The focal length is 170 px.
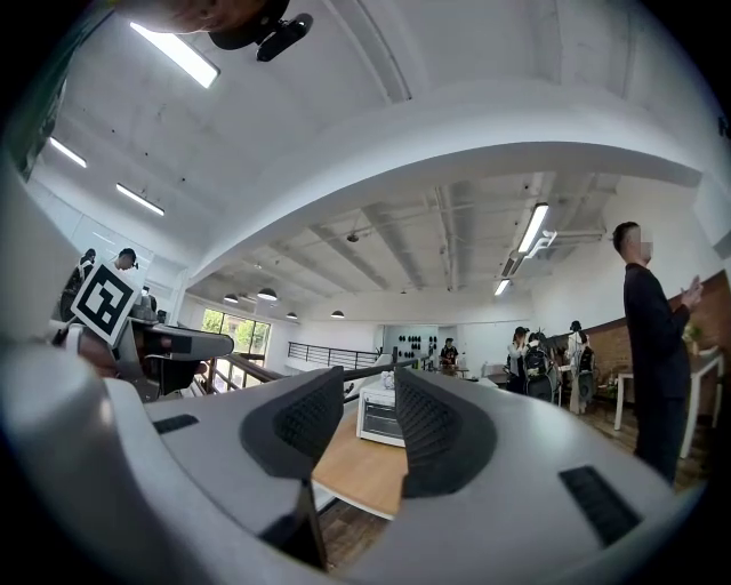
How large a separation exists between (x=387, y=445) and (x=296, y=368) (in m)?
8.741

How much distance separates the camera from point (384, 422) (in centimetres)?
69.1

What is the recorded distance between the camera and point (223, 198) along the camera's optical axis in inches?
107.40

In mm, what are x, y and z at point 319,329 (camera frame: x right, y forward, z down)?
(-2471, 8028, 2038)

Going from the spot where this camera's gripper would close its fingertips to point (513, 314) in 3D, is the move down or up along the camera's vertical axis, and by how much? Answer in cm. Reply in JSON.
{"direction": "down", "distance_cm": 90.9}

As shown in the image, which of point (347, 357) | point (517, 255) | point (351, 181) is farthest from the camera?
point (347, 357)

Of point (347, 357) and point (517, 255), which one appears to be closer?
point (517, 255)

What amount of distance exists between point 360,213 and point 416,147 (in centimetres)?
256.1

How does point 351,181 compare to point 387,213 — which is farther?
point 387,213

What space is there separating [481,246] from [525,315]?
12.022 feet

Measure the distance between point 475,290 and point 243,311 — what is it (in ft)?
33.158

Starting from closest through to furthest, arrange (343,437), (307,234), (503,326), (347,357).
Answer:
(343,437) < (307,234) < (503,326) < (347,357)

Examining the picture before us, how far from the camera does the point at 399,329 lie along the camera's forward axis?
714.7 cm

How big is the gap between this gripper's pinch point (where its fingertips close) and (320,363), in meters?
8.488

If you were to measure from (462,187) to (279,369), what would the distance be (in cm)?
1005.7

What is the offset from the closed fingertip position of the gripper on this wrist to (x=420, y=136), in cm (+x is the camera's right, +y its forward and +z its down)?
(32.4, 74.8, -100.2)

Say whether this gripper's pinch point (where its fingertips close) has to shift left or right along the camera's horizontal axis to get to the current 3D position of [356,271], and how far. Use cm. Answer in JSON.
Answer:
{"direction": "left", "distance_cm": 46.5}

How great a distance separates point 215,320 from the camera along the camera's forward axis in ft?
20.875

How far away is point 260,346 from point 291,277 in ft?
14.350

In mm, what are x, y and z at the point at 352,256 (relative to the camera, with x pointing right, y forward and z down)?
(-538, 5101, -934)

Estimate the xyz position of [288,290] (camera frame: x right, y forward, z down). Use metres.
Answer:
(-3.910, 7.770, 0.153)

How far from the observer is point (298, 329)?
832.3cm

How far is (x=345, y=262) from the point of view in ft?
17.993

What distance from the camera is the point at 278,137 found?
5.721 feet

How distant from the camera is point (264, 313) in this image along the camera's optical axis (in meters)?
6.589

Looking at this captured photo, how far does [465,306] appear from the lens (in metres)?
5.927

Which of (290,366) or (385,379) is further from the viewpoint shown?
(290,366)
